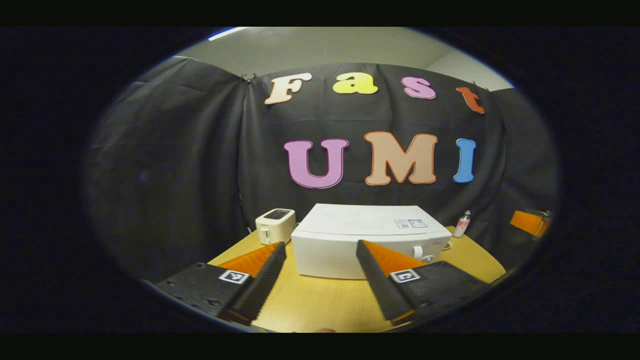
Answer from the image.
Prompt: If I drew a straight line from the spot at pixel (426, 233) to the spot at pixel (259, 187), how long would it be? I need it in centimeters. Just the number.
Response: 77.2

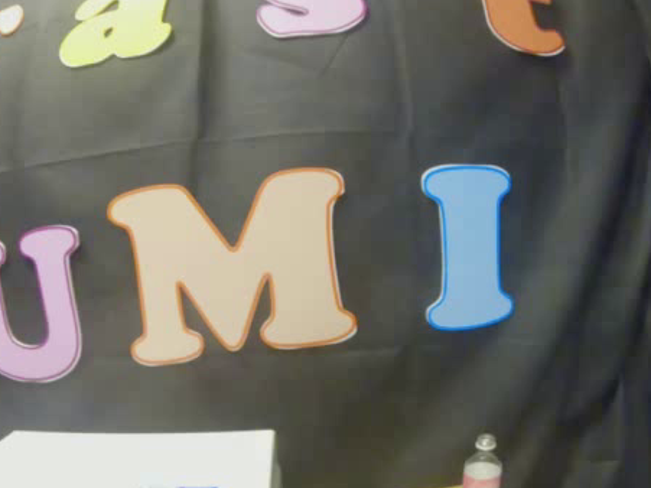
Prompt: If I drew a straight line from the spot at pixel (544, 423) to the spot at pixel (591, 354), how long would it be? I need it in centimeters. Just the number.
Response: 17.7

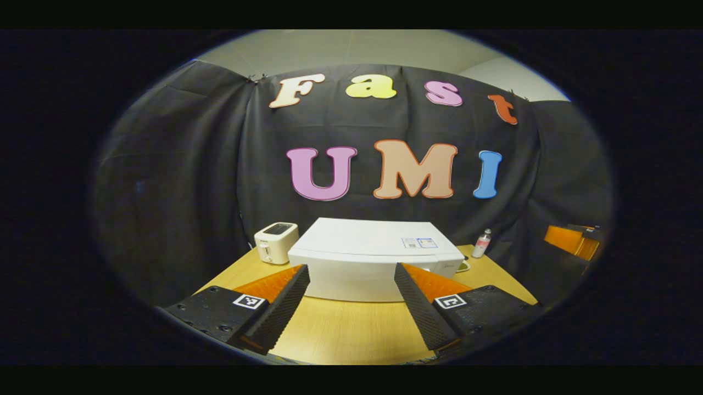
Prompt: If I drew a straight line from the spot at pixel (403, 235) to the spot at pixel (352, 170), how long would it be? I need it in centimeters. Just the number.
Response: 37.4

